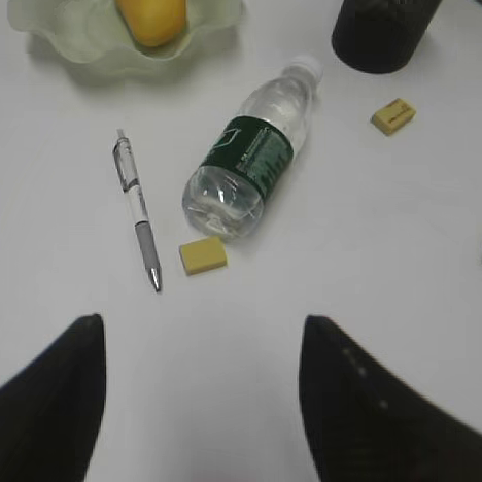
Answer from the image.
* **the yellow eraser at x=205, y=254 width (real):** 2.3 cm
